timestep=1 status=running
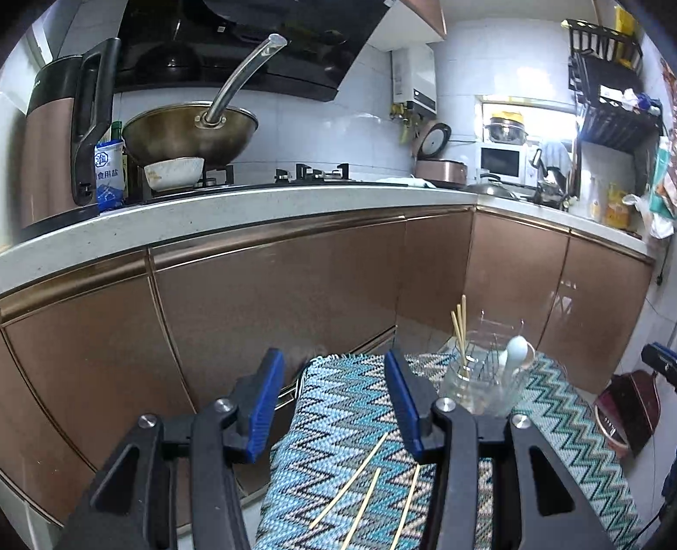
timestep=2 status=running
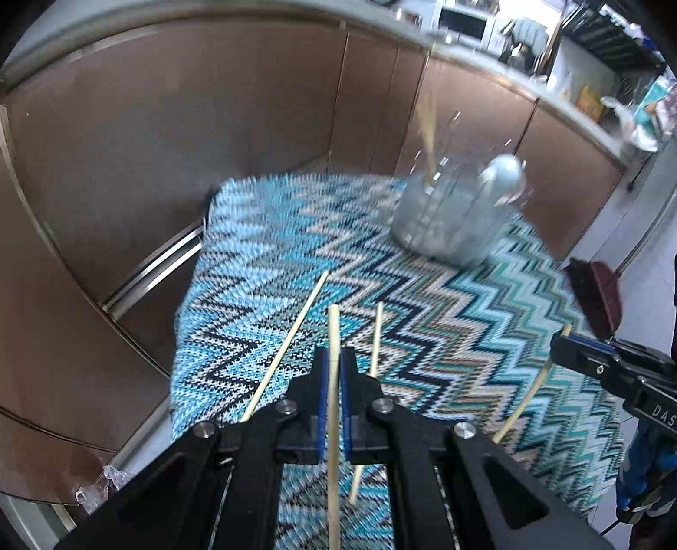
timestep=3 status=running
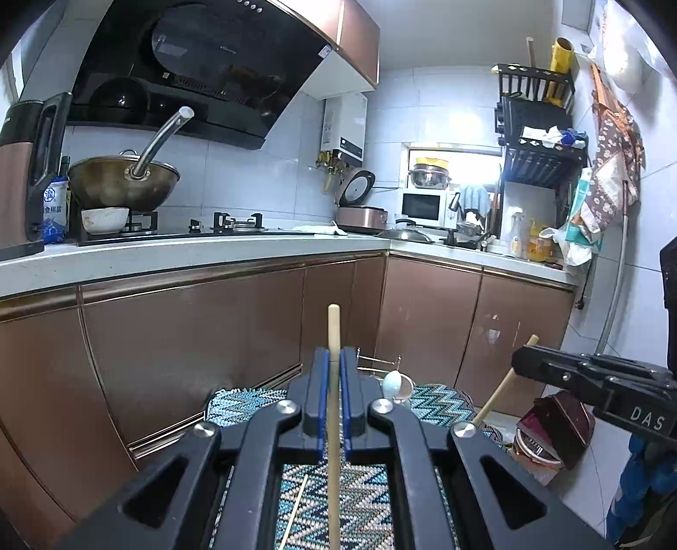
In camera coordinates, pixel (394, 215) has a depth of 1.768 metres.
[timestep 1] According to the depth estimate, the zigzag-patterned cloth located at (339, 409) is 0.413 metres from the camera.
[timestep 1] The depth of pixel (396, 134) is 1.408 metres.
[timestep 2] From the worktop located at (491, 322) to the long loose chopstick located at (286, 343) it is 0.238 metres.
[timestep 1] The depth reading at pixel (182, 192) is 0.373 metres.
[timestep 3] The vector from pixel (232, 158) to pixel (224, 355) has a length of 0.901 metres.
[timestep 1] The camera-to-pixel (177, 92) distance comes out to 0.601 metres.
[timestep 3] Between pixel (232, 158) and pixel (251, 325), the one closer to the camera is pixel (251, 325).
